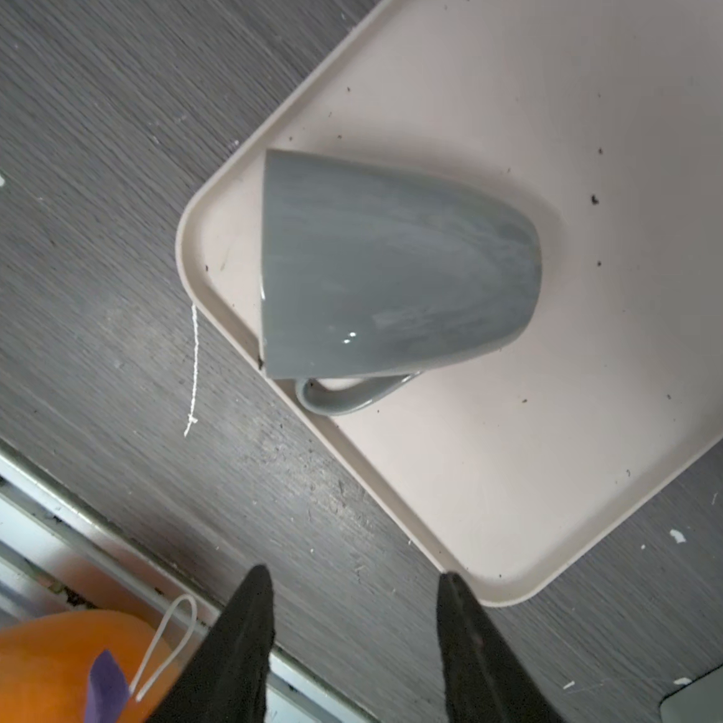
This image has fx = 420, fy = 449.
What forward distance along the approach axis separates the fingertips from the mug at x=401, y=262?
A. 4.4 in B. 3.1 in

B.

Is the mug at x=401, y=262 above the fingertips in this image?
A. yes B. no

A.

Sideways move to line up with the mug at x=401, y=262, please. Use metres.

0.017 m to the right

